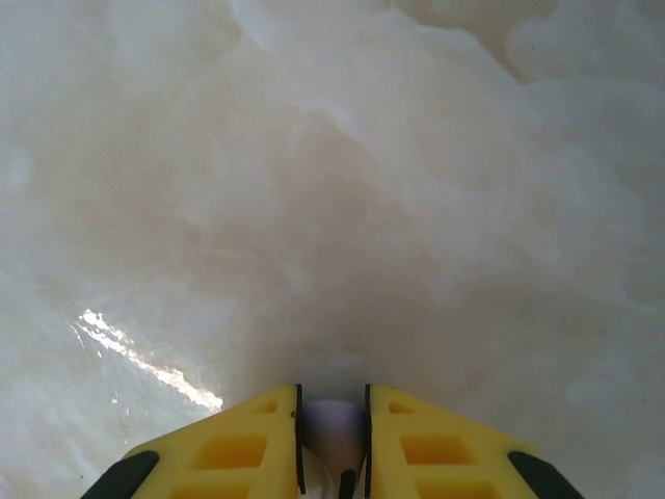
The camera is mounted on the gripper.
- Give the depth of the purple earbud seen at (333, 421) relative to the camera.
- 9.1 centimeters
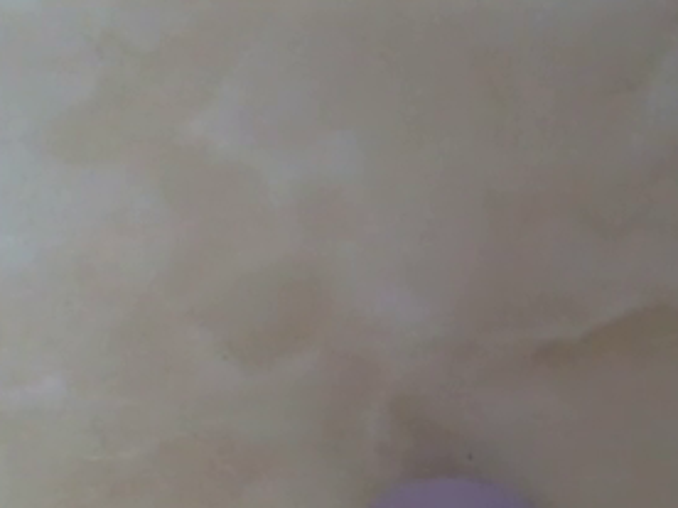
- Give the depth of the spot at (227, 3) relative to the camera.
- 9.4 centimeters
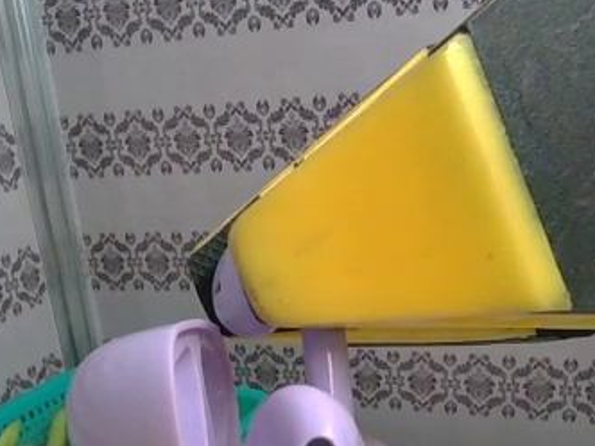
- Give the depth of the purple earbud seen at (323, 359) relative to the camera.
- 9.2 centimeters
